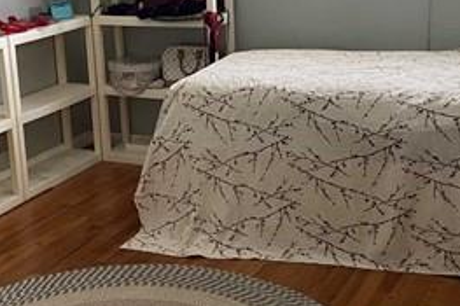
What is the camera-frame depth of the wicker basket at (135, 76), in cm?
428.9
